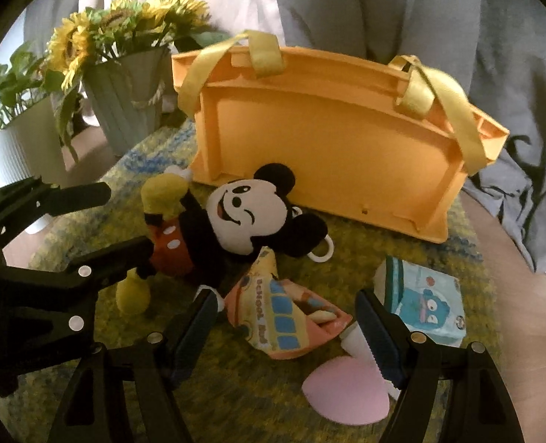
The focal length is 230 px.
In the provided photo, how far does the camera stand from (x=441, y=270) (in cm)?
17.0

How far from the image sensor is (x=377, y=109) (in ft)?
0.425

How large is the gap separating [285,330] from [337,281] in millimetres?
73

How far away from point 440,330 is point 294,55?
0.662 ft

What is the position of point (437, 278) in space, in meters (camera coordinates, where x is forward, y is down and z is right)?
(0.128, 0.040, 0.118)

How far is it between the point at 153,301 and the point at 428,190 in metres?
0.242

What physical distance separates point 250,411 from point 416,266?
14.6cm

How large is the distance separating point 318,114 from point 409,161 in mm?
82

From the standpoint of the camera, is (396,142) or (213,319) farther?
(396,142)

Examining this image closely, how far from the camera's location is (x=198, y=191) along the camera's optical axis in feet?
0.752

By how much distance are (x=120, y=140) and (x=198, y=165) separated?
18.5 cm

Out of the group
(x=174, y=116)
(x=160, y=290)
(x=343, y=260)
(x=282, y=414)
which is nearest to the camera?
(x=282, y=414)

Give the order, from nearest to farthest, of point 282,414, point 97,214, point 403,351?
point 403,351, point 282,414, point 97,214

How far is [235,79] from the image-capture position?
0.149 metres

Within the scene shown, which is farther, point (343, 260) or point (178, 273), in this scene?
point (343, 260)

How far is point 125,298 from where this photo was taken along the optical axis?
0.124 m

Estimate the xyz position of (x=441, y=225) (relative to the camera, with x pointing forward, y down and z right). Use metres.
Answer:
(0.182, 0.003, 0.168)

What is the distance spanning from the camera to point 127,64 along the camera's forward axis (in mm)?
195

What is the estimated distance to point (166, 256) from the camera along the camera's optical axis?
13.8 centimetres

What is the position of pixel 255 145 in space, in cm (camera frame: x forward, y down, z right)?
(19.6, -6.8, -1.6)

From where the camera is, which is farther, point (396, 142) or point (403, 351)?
point (396, 142)

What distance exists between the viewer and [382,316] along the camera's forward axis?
7.9 centimetres

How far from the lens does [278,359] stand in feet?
0.398
